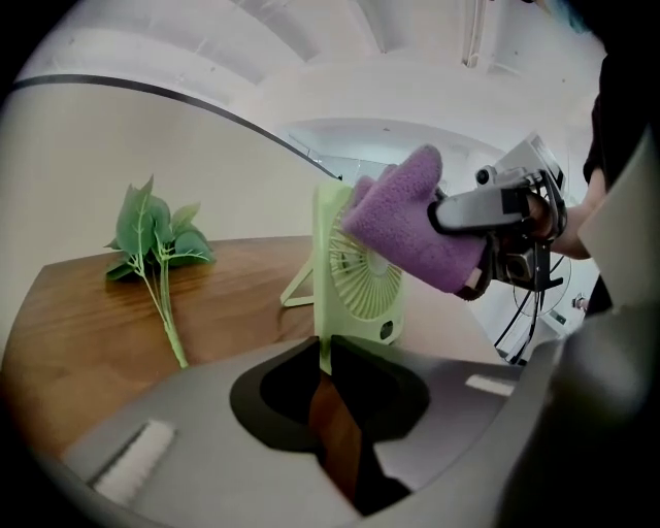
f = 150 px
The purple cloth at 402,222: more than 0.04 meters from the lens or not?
yes
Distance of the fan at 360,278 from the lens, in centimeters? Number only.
13.1
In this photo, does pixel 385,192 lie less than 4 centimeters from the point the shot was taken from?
no
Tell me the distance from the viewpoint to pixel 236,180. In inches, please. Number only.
11.4
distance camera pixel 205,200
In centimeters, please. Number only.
24.8
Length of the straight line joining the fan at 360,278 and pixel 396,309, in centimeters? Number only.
6.8
